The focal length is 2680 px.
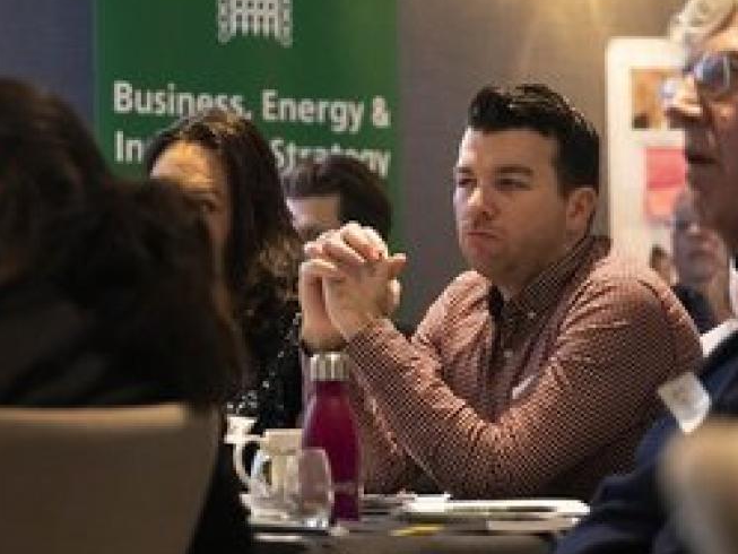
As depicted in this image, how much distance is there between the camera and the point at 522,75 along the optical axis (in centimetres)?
799

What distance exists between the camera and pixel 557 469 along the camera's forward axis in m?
3.92

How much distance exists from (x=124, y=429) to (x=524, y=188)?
204cm

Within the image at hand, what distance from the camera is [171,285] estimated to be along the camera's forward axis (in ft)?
8.15

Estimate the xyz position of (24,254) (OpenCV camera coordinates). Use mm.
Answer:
(-321, -20, 2489)

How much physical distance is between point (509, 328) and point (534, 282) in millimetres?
101

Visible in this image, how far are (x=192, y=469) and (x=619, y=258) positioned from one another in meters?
1.87

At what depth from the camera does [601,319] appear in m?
3.95

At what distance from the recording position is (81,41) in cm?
722

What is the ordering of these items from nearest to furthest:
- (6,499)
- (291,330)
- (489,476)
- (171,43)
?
(6,499)
(489,476)
(291,330)
(171,43)

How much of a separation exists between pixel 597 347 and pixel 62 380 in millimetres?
1654

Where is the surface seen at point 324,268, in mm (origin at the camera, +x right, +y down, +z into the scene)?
(-66, -13, 3995)

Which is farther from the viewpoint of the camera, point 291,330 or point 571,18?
point 571,18

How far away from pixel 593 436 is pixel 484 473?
0.56 ft

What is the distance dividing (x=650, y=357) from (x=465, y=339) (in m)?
0.54

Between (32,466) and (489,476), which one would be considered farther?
(489,476)

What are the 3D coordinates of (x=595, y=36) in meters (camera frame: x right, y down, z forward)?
(0.69, -0.73, 8.10)

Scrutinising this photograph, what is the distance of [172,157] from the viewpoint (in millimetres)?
4442

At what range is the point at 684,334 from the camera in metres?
4.04

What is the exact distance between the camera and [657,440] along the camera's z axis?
294 centimetres

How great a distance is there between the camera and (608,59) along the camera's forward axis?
8080mm

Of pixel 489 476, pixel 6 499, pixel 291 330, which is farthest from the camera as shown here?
pixel 291 330
